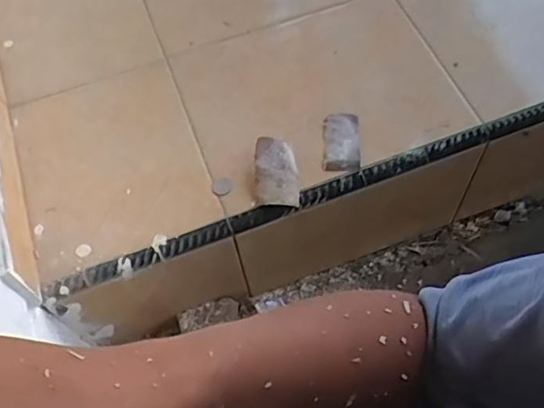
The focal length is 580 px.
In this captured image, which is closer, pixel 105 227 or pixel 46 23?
pixel 105 227

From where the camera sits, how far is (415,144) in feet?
2.685

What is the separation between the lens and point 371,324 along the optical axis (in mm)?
318

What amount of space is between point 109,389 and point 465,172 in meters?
0.795

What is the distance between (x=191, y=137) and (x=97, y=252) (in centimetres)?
21.0

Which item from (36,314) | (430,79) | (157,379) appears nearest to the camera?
(157,379)

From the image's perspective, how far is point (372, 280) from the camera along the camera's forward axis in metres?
1.027

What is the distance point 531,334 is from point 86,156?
2.289 ft

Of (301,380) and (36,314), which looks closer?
(301,380)

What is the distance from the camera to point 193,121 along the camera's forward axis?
85.6cm

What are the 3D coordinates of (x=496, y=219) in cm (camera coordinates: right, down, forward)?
(41.7, 2.9, 106.1)

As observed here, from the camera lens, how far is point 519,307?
0.305 meters

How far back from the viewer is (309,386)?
27.8cm

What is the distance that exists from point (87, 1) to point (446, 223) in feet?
2.405

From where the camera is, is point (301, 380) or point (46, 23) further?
point (46, 23)

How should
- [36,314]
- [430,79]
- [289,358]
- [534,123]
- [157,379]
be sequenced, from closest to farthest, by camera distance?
1. [157,379]
2. [289,358]
3. [36,314]
4. [534,123]
5. [430,79]

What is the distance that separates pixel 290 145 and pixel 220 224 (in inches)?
6.46

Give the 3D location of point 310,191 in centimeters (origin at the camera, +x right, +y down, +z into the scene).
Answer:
(5.3, -1.8, 79.4)

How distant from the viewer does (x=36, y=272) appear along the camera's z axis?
753 mm

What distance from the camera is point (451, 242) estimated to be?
1.037m

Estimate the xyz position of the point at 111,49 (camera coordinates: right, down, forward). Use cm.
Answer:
(-26.0, -25.1, 94.7)

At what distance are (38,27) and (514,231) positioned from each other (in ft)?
2.967

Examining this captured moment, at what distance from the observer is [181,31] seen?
36.96 inches
